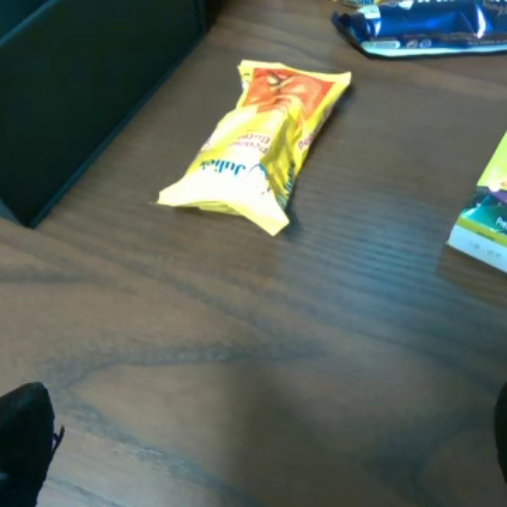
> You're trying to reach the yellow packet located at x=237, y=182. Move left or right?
Left
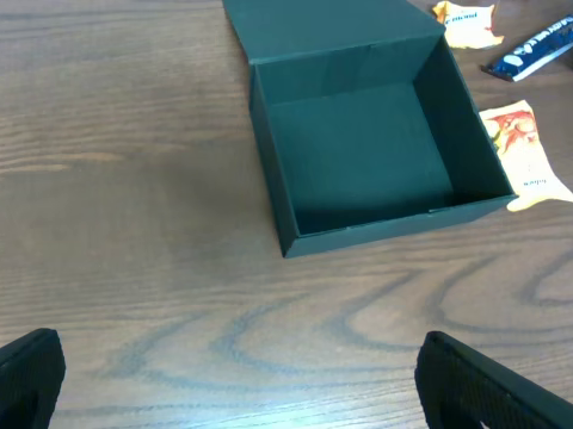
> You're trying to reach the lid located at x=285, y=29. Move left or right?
Right
